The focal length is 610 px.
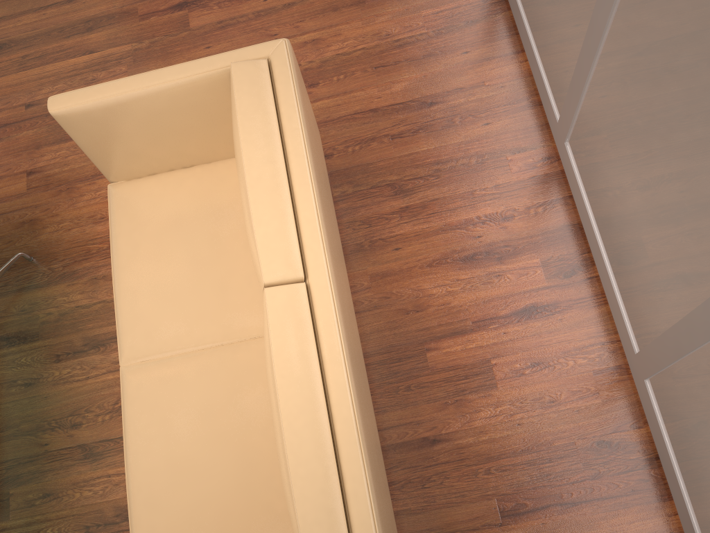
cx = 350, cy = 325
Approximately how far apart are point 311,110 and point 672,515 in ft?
6.61

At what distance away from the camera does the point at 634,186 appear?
6.50ft

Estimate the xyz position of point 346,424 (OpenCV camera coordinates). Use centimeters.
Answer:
(-1, 26, 165)

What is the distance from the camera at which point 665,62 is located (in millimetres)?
1625

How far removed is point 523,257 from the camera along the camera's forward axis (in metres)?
2.55

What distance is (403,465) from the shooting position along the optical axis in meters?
2.38

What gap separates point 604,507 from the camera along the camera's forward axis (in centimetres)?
224

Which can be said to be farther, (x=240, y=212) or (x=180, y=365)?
(x=240, y=212)

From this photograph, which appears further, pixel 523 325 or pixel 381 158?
pixel 381 158

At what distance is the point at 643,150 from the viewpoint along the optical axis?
1.86 m

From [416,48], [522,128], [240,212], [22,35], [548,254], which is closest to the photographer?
[240,212]

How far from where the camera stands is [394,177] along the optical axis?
108 inches

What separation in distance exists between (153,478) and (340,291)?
0.90 m

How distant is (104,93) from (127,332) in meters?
0.83

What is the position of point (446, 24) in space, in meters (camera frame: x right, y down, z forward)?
(0.46, -1.44, 2.93)

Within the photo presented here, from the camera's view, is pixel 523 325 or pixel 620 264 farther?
pixel 523 325

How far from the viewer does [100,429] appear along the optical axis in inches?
102

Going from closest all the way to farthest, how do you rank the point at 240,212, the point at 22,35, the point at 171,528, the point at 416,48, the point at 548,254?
the point at 171,528 < the point at 240,212 < the point at 548,254 < the point at 416,48 < the point at 22,35

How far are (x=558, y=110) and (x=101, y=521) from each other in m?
2.52

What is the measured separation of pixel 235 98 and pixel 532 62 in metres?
1.49

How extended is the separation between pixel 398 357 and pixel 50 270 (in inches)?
65.5

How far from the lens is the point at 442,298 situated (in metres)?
2.54

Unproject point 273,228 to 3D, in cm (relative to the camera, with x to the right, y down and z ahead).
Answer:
(-23, -29, 181)
